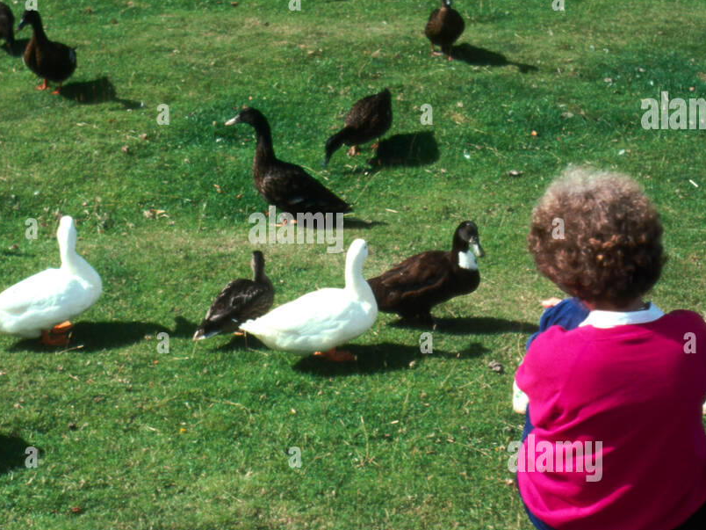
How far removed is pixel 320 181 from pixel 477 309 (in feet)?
10.7

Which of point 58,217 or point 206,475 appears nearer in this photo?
point 206,475

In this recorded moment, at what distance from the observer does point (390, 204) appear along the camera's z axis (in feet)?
33.9

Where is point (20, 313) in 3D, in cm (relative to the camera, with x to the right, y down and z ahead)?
(-250, 36, 708)

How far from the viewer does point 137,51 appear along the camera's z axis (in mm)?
13453

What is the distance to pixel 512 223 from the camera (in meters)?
9.80

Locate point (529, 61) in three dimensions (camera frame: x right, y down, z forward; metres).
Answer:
(2.39, -2.78, 13.25)

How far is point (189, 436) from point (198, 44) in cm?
869

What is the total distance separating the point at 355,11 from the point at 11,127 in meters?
5.84

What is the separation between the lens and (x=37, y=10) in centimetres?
1493

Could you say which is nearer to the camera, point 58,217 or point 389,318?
point 389,318

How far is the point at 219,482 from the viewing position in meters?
5.74

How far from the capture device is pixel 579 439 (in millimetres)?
4468

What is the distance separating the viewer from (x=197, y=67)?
13.0 m

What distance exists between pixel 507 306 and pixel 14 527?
14.7 ft

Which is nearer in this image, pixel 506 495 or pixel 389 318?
pixel 506 495

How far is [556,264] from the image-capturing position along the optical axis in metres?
4.46

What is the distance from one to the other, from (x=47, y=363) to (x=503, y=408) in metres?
3.38

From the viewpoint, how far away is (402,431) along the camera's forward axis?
20.5ft

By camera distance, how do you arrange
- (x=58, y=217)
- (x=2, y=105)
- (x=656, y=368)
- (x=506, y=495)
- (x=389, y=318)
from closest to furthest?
(x=656, y=368), (x=506, y=495), (x=389, y=318), (x=58, y=217), (x=2, y=105)

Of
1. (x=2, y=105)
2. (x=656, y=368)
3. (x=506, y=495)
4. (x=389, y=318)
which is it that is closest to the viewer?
(x=656, y=368)

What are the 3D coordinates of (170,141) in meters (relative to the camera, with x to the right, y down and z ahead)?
(-2.15, -1.45, 11.21)

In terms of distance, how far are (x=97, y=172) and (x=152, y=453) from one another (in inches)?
204
